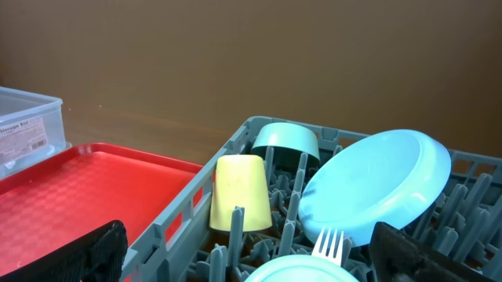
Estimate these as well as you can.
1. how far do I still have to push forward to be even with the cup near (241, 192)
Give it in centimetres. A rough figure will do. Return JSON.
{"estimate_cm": 16}
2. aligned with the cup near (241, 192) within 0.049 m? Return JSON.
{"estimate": false}
